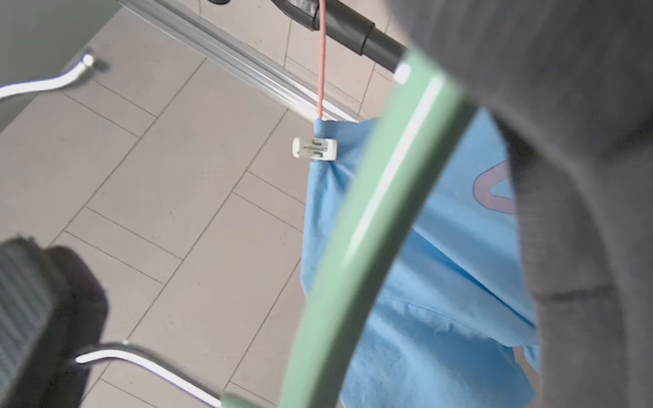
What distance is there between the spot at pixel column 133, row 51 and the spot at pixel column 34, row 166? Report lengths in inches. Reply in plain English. I get 7.4 inches.
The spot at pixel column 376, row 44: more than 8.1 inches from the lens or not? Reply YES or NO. YES
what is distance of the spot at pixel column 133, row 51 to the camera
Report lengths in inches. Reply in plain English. Somewhere near 30.4 inches.
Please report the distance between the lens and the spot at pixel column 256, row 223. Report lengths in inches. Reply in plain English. Around 27.3 inches.
